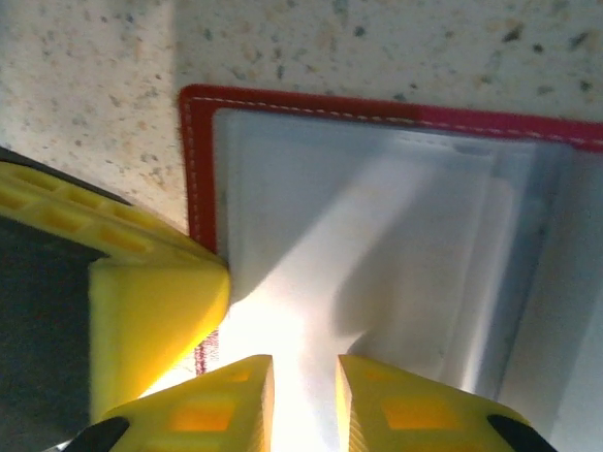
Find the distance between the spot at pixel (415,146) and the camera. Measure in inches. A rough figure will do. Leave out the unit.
3
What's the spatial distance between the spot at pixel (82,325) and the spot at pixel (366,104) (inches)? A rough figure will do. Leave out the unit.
3
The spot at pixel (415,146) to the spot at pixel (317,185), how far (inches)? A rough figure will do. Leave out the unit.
1
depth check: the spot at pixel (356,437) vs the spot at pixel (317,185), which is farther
spot at pixel (317,185)
